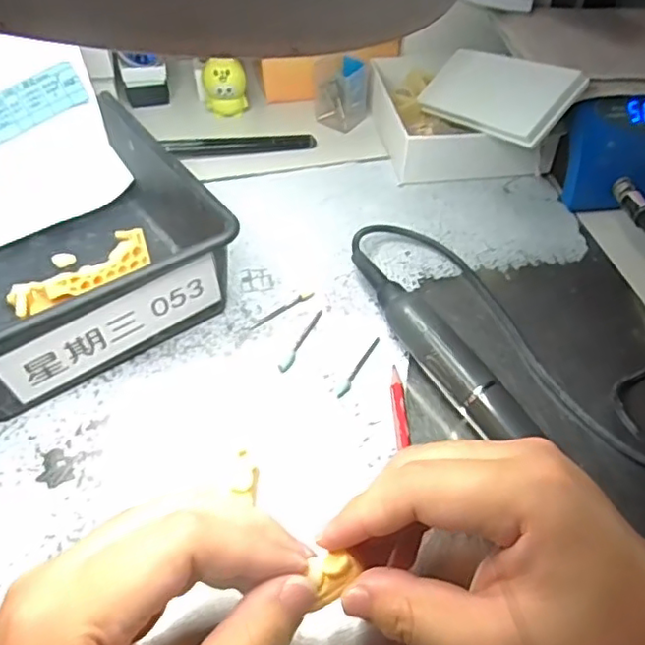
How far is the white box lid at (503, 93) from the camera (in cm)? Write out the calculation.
Opposite edges: (428, 84), (566, 111)
Actual span ≈ 10.5 cm
Apparent span = √((566 - 428)² + (111 - 84)²) = 141 px
Focal length ≈ 610 px
Depth = focal length · actual span / apparent span = 610 · 10.5 / 141 = 45.4 cm
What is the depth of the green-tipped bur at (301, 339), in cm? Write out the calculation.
Opposite edges: (323, 311), (280, 371)
Actual span ≈ 4.4 cm
Apparent span = √((323 - 280)² + (371 - 311)²) = 74 px
Depth = focal length · actual span / apparent span = 610 · 4.4 / 74 = 36.3 cm
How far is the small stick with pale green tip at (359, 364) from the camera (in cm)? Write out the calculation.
Opposite edges: (379, 339), (336, 397)
Actual span ≈ 4.2 cm
Apparent span = √((379 - 336)² + (397 - 339)²) = 72 px
Depth = focal length · actual span / apparent span = 610 · 4.2 / 72 = 35.6 cm
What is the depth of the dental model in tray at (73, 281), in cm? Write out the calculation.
Opposite edges: (7, 303), (146, 242)
Actual span ≈ 8.5 cm
Apparent span = √((146 - 7)² + (303 - 242)²) = 152 px
Depth = focal length · actual span / apparent span = 610 · 8.5 / 152 = 34.1 cm
